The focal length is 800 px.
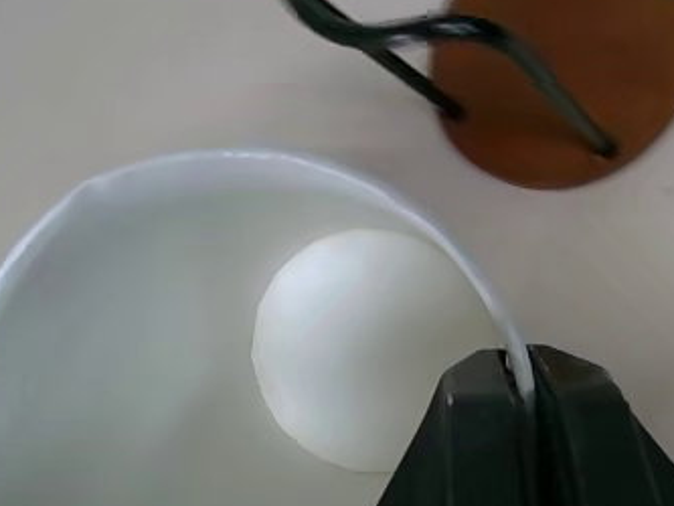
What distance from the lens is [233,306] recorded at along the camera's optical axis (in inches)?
5.70

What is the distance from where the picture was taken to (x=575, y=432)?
69 millimetres

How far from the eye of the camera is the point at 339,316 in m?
0.150

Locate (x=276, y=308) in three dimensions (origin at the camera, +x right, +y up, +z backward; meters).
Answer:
(-0.011, -0.011, -0.152)

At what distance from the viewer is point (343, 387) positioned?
0.501ft

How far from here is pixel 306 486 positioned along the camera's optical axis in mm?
149

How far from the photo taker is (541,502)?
71 millimetres

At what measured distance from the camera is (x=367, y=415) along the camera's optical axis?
0.152 metres

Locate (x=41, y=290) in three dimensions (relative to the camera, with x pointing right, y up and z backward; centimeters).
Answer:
(-3.1, -0.4, -8.9)

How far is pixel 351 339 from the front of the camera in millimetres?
150

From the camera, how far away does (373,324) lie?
5.82 inches

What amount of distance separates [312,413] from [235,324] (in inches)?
0.96

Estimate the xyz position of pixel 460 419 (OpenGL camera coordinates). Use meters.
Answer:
(0.012, -0.016, -0.073)
